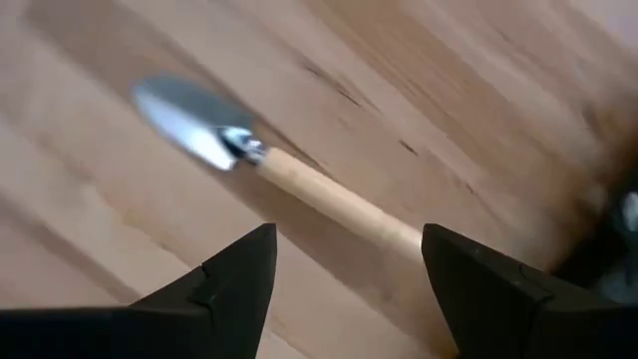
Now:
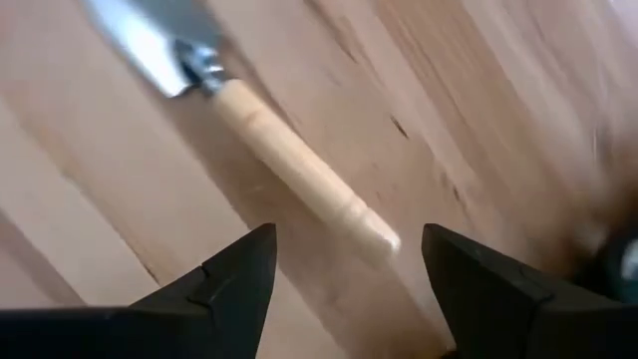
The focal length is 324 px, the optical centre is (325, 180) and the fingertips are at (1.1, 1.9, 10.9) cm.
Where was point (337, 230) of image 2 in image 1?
[379, 245]
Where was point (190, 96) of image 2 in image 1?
[240, 167]
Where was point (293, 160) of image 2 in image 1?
[331, 199]
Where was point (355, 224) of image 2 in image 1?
[392, 237]
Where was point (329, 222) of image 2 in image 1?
[371, 240]
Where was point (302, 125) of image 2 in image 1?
[330, 166]
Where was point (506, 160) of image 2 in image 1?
[507, 150]
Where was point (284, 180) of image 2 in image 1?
[329, 216]
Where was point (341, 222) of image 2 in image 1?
[380, 238]
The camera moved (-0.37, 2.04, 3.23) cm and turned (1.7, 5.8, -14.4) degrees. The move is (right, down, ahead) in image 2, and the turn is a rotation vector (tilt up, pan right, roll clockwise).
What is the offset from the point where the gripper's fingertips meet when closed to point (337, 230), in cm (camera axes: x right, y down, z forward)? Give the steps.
Same point in image 1: (379, 245)
Lens distortion: small
Corrected for the turn = (379, 245) rotated by (-1.7, -5.8, 14.4) degrees = (327, 262)
Disparity in y = 262 - 230 = 32 px
Pixels from centre = 262 - 180 = 82 px
Depth = (focal length × move down - pixels from centre × move ahead) / disparity = (324 × 2.04 - 82 × 3.23) / 32 = (660.96 - 264.86) / 32 = 396.1 / 32 = 12.4 cm
Right of the camera = (x - centre x) × depth / focal length = (337 - 325) × 12.4 / 324 = 0.5 cm
Down from the camera = (y - centre y) × depth / focal length = (230 - 180) × 12.4 / 324 = 1.9 cm
From the fingertips = (right, down, depth) - fingertips = (0.5, 1.9, 12.4) - (1.1, 1.9, 10.9) = (-0.6, 0.0, 1.5) cm
Would the fingertips close on that exact spot? maybe
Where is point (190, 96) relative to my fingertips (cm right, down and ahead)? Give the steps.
Same point in image 1: (240, 167)
Lens distortion: small
Corrected for the turn = (240, 167) rotated by (-1.7, -5.8, 14.4) degrees = (209, 151)
Disparity in y = 151 - 96 = 55 px
Pixels from centre = 151 - 180 = -29 px
Depth = (focal length × move down - pixels from centre × move ahead) / disparity = (324 × 2.04 - (-29) × 3.23) / 55 = (660.96 - (-93.67)) / 55 = 754.63 / 55 = 13.7 cm
Right of the camera = (x - centre x) × depth / focal length = (190 - 325) × 13.7 / 324 = -5.7 cm
Down from the camera = (y - centre y) × depth / focal length = (96 - 180) × 13.7 / 324 = -3.6 cm
From the fingertips = (right, down, depth) - fingertips = (-5.7, -3.6, 13.7) - (1.1, 1.9, 10.9) = (-6.8, -5.5, 2.8) cm
Would the fingertips close on that exact spot? no
